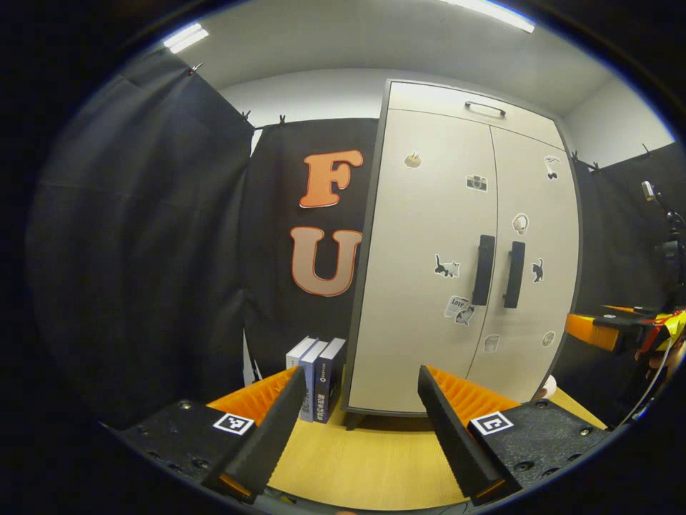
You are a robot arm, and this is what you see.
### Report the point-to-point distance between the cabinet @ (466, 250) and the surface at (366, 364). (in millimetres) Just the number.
329

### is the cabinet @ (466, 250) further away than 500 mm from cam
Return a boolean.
false

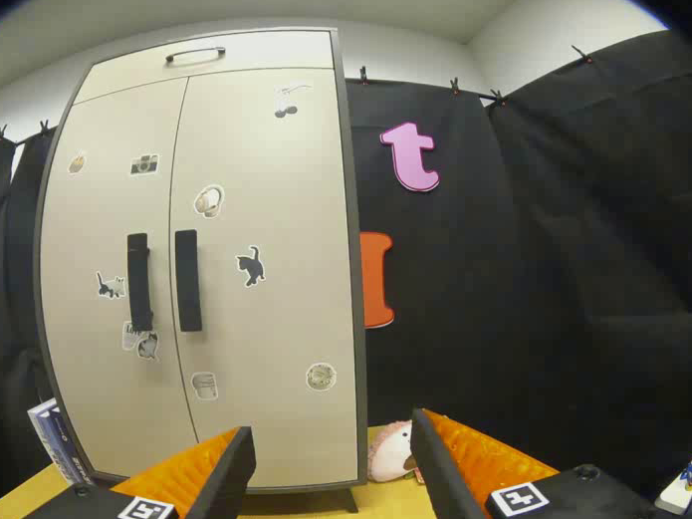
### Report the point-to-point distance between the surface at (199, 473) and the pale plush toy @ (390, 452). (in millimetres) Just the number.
725

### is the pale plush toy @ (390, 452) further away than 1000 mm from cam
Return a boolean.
false

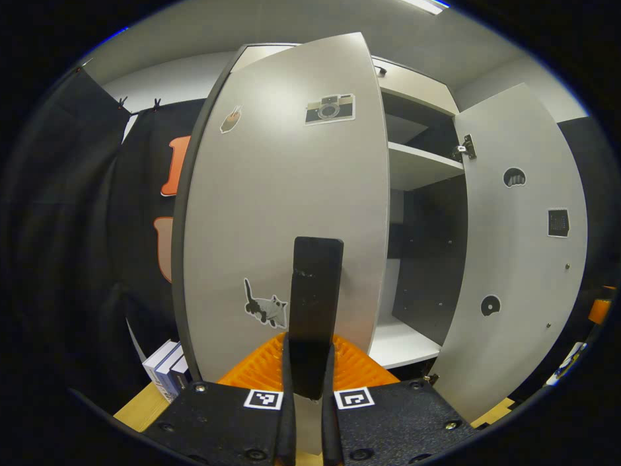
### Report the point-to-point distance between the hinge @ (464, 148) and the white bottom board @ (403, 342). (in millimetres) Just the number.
514

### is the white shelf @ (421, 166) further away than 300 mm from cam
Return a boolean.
true

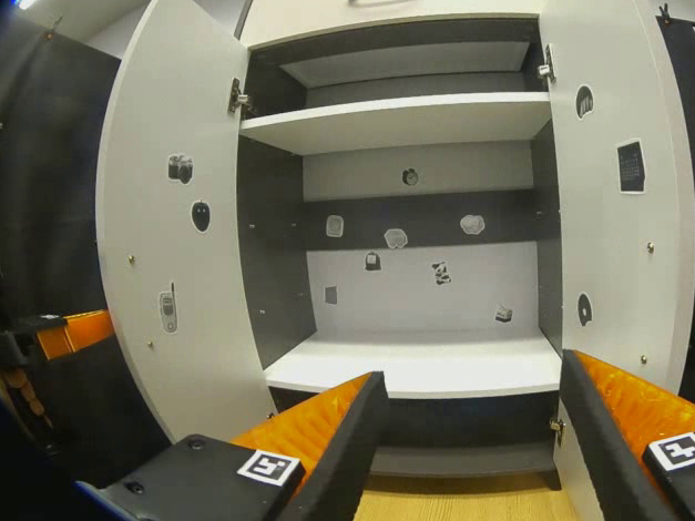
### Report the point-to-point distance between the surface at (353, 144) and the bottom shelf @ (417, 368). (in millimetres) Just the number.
545

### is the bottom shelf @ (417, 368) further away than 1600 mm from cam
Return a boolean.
false

